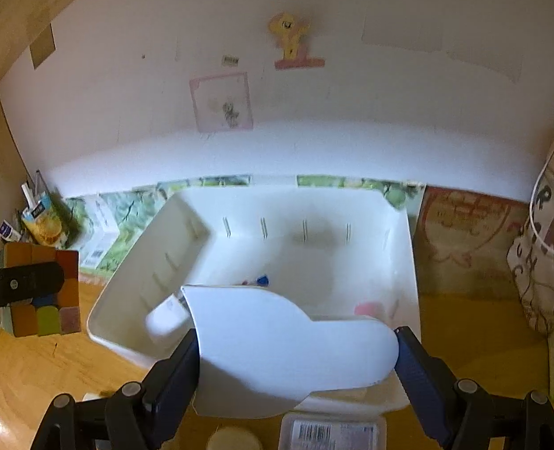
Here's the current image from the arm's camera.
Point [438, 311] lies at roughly 271 mm from the camera.
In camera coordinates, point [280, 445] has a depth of 168 mm.
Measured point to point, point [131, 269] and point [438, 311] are 371 mm apart.
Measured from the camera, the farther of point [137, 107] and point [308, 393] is point [137, 107].
